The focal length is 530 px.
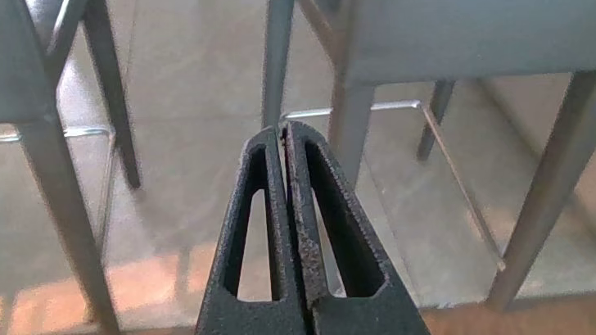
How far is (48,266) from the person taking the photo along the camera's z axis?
3.262ft

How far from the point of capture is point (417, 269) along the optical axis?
3.510ft

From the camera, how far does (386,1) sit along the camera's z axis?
0.528 m

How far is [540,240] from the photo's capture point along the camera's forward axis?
0.870 metres

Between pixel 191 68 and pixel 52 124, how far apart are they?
100.7cm

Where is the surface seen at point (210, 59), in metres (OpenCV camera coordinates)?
(-0.262, -0.319, 1.541)

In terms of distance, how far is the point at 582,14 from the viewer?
1.928ft

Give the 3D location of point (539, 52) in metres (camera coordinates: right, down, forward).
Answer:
(0.266, -0.129, 0.612)

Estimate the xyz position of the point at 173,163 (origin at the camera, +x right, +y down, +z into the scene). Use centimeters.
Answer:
(-29.7, -0.8, 122.7)

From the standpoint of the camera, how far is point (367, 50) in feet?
1.854

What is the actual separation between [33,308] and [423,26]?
82.9cm

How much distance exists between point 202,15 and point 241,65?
1.028ft

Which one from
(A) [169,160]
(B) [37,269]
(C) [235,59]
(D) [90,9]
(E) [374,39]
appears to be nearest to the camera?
(E) [374,39]

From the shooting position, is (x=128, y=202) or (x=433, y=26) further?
(x=128, y=202)

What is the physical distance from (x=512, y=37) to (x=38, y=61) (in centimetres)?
49.2

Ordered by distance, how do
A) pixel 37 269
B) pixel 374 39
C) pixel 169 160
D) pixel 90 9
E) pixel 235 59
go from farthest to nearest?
pixel 235 59
pixel 169 160
pixel 37 269
pixel 90 9
pixel 374 39

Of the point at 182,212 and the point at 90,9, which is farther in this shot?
the point at 182,212

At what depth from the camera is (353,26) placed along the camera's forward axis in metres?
0.546

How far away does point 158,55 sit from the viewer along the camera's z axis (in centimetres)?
153.9

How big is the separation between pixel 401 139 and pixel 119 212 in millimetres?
705

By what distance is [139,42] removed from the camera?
1584 millimetres

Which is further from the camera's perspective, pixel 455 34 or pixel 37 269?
pixel 37 269

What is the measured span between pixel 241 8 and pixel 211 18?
0.380 feet
